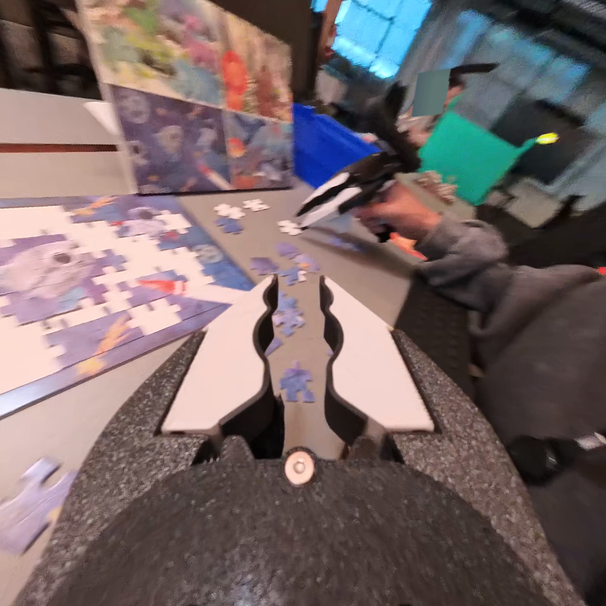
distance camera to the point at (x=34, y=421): 0.149 m
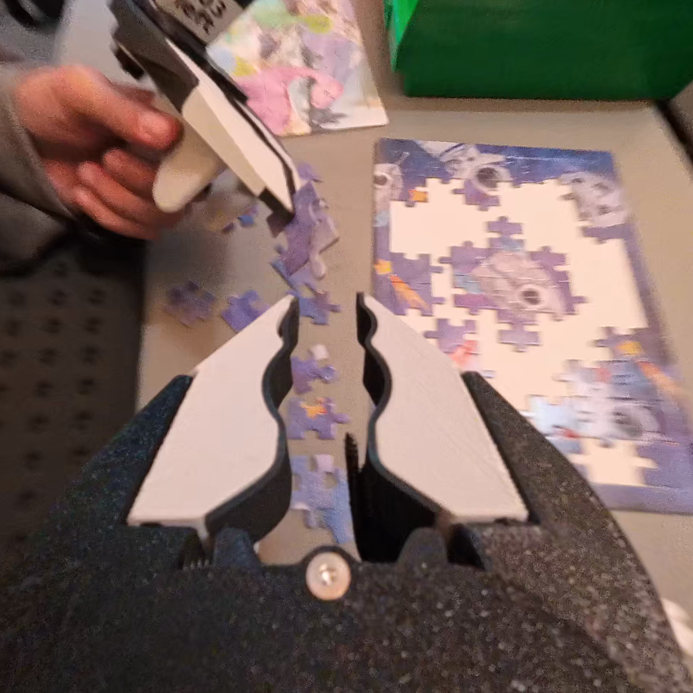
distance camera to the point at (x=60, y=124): 0.191 m
